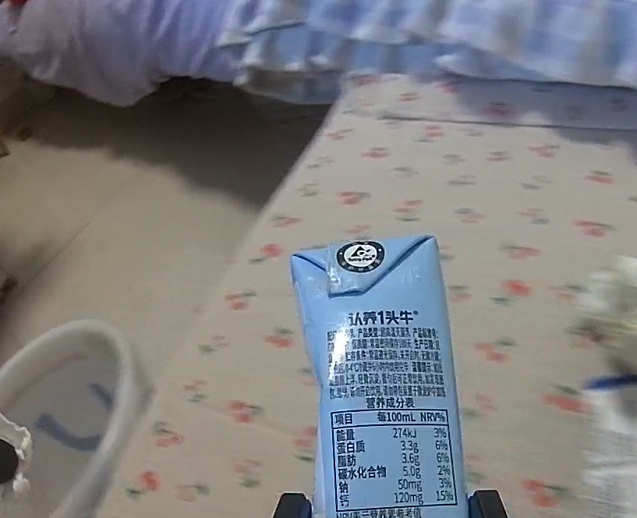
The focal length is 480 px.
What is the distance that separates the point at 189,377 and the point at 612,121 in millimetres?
288

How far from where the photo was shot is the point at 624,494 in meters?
0.150

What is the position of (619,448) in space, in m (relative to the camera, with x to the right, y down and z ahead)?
(0.107, 0.065, 0.162)

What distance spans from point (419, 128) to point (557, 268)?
135mm

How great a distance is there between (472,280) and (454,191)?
6.0 cm

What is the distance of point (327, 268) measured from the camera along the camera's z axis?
13.0 centimetres

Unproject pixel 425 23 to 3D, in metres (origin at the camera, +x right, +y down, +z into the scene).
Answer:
(0.066, -0.159, 0.333)

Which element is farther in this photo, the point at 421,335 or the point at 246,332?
the point at 246,332

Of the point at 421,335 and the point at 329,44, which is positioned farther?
the point at 329,44

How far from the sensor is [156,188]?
1.124m

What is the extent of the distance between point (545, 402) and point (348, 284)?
0.443 feet

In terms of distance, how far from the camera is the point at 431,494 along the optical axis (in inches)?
3.87

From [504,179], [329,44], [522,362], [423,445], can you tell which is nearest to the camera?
[423,445]

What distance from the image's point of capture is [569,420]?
0.202 m

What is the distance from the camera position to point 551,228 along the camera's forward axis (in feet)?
0.852

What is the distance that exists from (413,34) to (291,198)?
0.143m

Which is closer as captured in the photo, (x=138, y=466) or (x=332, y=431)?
(x=332, y=431)

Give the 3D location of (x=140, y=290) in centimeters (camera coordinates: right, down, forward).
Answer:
(-30.7, 4.7, 89.9)

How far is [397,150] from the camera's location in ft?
1.071

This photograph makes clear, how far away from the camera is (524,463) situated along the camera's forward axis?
198 mm

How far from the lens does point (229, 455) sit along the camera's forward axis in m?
0.249

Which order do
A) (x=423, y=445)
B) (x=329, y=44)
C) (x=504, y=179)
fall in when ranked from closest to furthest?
(x=423, y=445)
(x=504, y=179)
(x=329, y=44)

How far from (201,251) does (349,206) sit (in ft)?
2.124
